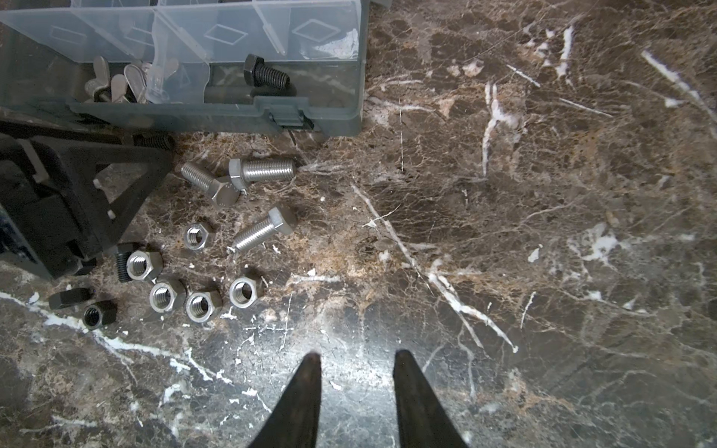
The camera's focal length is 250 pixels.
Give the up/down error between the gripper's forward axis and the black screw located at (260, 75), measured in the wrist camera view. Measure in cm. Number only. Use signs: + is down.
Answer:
-9.6
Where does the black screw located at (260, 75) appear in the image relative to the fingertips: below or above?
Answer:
above
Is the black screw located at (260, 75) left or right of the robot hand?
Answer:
left
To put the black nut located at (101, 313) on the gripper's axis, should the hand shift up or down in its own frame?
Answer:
down
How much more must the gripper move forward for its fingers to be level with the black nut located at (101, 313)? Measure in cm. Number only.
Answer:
9.9
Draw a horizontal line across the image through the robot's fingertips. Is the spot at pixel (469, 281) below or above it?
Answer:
above
